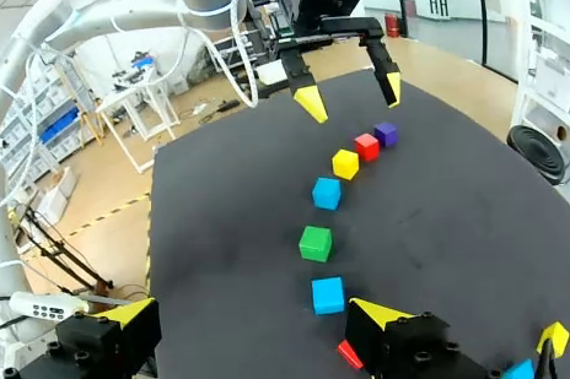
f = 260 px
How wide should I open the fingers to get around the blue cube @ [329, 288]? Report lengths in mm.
In reality, the blue cube @ [329, 288] is 31 millimetres wide.
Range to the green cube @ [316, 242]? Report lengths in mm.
The green cube @ [316, 242] lies at roughly 290 millimetres from the camera.
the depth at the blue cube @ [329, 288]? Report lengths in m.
The z-distance from the camera to the blue cube @ [329, 288] is 0.248 metres.
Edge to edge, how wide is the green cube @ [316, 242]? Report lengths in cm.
The green cube @ [316, 242] is approximately 3.6 centimetres in width.
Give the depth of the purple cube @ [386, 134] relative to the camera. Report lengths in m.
The purple cube @ [386, 134] lies at roughly 0.385 metres from the camera.
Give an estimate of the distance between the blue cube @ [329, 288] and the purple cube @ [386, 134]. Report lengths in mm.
The actual distance between the blue cube @ [329, 288] and the purple cube @ [386, 134] is close to 285 millimetres.
